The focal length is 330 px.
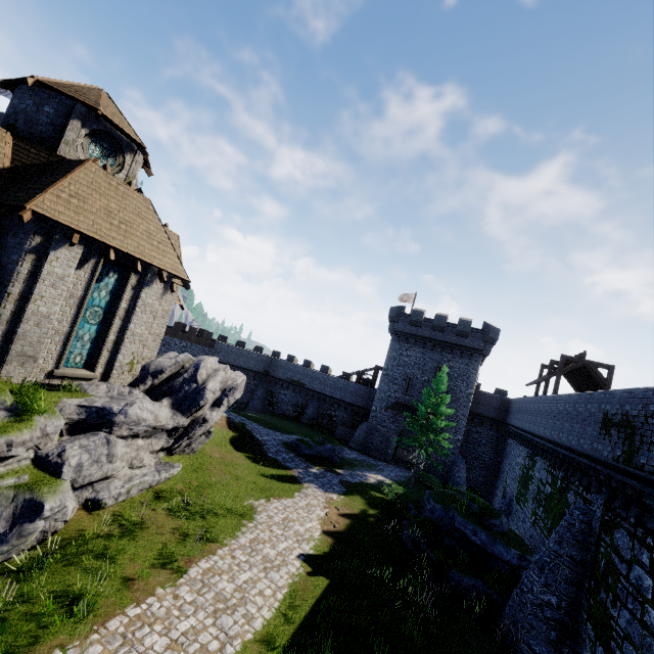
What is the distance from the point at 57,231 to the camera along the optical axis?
38.4 ft

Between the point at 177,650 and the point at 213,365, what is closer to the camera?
the point at 177,650

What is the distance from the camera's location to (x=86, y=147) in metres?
15.4

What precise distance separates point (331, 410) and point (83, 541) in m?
34.1

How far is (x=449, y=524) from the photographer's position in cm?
1759

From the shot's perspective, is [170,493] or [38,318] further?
[170,493]

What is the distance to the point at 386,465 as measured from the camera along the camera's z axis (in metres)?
33.3

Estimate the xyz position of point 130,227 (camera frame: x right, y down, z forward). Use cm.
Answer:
(-868, -439, 1442)

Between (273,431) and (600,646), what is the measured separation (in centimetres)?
2568

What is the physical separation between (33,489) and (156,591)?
15.6 ft

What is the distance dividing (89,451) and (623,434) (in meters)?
17.8

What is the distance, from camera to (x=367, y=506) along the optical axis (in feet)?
69.9

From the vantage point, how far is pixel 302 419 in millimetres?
42750

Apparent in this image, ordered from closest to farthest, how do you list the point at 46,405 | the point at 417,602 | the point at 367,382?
the point at 46,405 < the point at 417,602 < the point at 367,382

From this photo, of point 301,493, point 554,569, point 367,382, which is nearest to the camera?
point 554,569

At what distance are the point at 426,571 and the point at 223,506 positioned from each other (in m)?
10.1

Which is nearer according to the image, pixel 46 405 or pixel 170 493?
pixel 46 405

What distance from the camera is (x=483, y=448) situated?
35.4m

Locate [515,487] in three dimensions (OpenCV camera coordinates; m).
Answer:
(14.53, 12.40, 25.20)

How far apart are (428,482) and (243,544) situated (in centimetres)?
2198

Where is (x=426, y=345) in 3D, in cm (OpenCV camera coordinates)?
(1127, 214, 3700)

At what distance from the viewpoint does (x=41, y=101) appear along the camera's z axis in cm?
1429

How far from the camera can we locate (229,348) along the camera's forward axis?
45.3m
